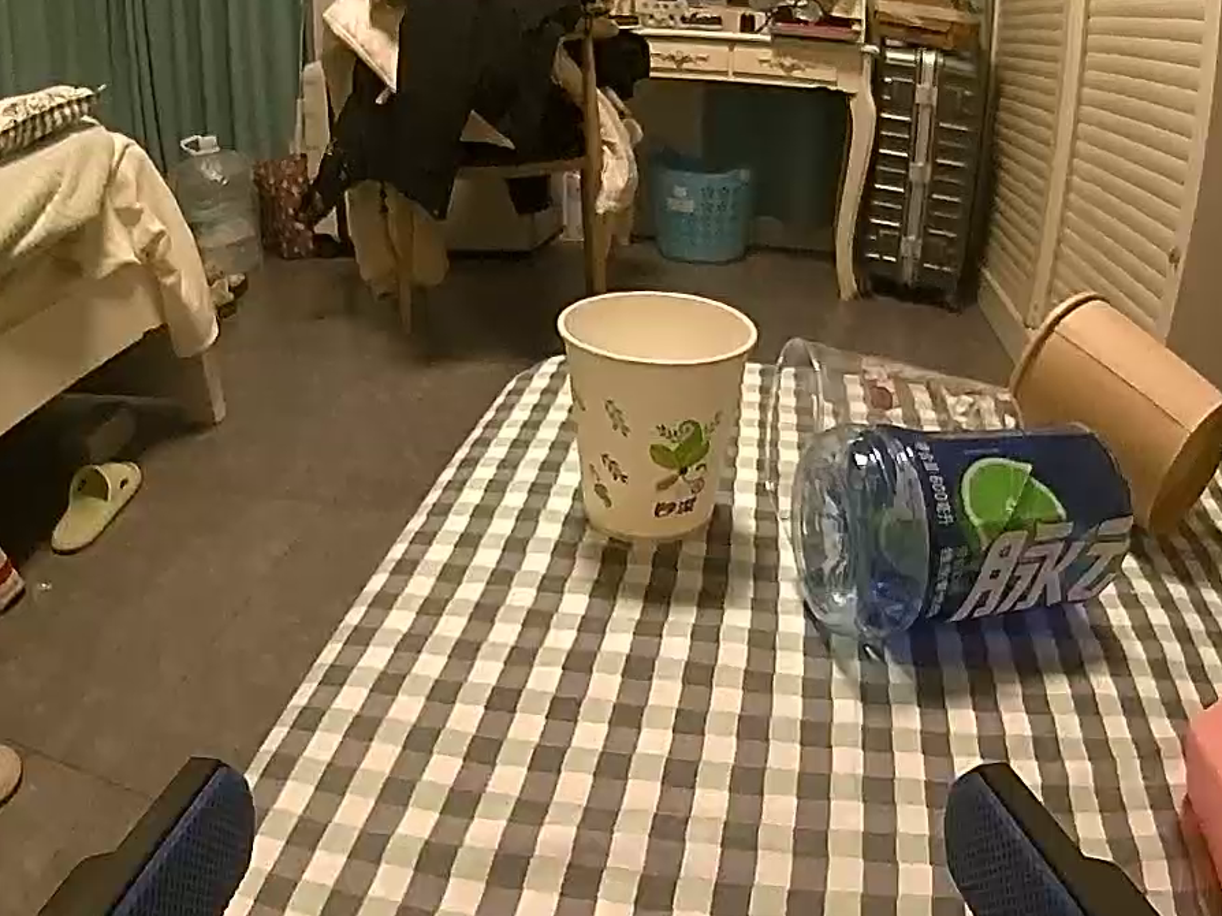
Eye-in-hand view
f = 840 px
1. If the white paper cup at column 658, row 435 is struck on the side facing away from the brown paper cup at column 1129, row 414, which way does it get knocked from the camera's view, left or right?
right
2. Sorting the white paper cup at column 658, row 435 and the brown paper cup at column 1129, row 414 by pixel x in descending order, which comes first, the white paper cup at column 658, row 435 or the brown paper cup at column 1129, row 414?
the brown paper cup
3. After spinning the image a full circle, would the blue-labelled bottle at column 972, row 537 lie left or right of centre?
right
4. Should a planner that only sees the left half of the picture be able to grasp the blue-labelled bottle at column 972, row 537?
no
